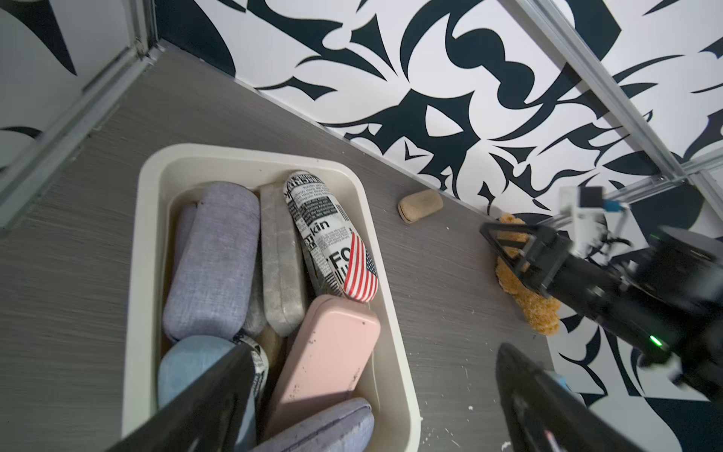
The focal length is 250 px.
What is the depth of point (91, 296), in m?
0.289
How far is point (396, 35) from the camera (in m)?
0.468
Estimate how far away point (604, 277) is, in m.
0.278
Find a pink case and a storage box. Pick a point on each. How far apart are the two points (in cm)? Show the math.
Pink case: pixel (332, 347), depth ≈ 23.1 cm
Storage box: pixel (184, 167), depth ≈ 23.6 cm
Gap across the image ≈ 20.9 cm
Depth gap = 23.6 − 23.1 = 0.5 cm
Distance = √(gap across the image² + depth gap²) = √(20.9² + 0.5²) = 20.9 cm
